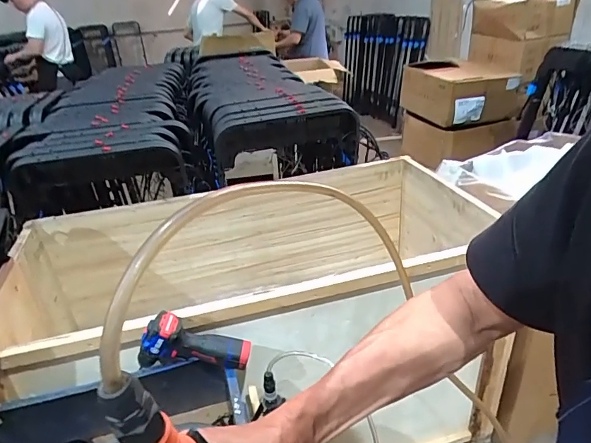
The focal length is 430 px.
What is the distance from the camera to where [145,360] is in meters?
0.847

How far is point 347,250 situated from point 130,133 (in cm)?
89.0

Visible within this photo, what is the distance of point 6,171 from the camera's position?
4.173 feet

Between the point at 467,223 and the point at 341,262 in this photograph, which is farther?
the point at 341,262

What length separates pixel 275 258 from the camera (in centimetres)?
161.6

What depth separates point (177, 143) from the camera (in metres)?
1.327

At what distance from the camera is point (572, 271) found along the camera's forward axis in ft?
0.895

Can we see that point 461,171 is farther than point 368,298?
Yes

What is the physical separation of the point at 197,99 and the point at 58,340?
1362 mm

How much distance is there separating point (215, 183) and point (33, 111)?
80.6 cm

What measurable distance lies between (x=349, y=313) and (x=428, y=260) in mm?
222

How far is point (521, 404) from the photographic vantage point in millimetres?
1353

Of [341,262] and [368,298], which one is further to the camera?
[341,262]

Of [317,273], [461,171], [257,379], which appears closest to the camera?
[257,379]

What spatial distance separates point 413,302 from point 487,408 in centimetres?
115.6

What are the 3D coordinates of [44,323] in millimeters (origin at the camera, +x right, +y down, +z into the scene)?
(-699, 284, 1195)

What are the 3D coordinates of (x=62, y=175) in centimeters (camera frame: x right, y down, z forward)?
(-67.9, -13.5, 125.1)

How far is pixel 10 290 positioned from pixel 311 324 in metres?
0.738

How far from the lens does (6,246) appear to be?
1108mm

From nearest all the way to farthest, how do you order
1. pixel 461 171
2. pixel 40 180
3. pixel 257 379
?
pixel 257 379
pixel 40 180
pixel 461 171

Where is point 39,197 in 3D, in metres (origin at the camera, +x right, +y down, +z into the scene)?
(-0.774, -0.074, 1.301)

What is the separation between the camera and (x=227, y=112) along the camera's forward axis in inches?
56.64

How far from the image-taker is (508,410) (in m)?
1.342
